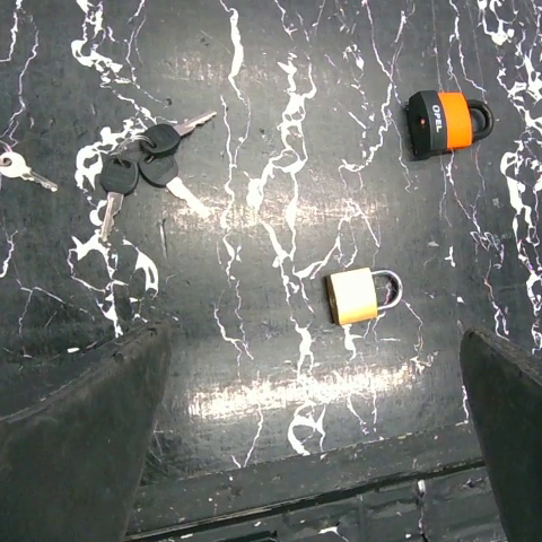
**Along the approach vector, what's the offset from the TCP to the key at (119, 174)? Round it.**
16 centimetres

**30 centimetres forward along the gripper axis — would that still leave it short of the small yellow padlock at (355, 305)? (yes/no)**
no

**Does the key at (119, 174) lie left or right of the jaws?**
left

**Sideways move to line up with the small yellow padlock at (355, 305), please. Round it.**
3 centimetres to the right

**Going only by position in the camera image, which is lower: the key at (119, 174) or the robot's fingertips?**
the robot's fingertips

